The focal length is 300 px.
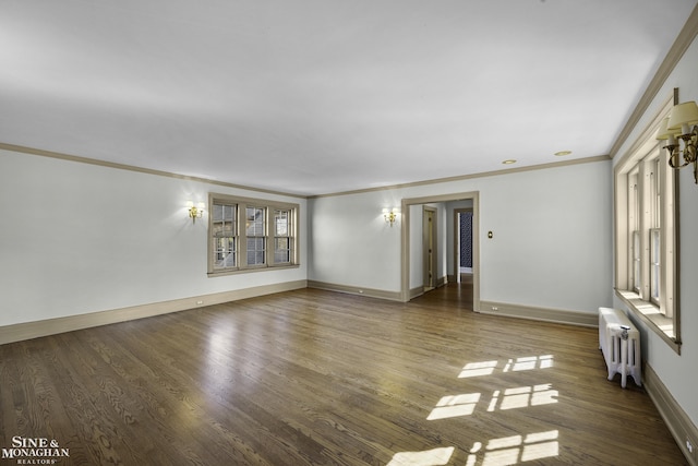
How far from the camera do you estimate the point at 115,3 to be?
1496mm

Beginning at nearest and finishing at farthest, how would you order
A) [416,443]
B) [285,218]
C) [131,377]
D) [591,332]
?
[416,443] < [131,377] < [591,332] < [285,218]

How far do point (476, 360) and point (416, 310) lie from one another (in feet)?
7.58

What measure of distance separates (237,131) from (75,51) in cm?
149

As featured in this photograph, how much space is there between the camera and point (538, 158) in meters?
4.41

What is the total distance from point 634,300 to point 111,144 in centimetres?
632

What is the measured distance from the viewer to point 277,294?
23.3 feet

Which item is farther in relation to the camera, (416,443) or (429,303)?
(429,303)

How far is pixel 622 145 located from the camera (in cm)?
354

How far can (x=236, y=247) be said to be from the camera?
6543 millimetres

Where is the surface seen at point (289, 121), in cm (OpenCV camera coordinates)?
(-60, -111, 301)

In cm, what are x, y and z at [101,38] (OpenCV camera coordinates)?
(-145, -114, 176)

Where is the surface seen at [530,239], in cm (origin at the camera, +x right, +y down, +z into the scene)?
(295, 11, 487)

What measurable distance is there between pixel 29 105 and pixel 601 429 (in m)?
5.28

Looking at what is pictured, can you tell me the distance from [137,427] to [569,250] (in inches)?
217

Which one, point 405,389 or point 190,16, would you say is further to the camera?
point 405,389

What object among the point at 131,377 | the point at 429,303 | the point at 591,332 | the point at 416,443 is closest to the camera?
the point at 416,443

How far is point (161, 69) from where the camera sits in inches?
81.9

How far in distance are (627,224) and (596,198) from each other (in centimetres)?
72

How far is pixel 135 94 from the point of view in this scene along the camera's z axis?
2.46 m

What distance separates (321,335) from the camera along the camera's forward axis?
4.11 meters

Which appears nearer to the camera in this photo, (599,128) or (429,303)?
(599,128)

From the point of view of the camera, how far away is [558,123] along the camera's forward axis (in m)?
3.10
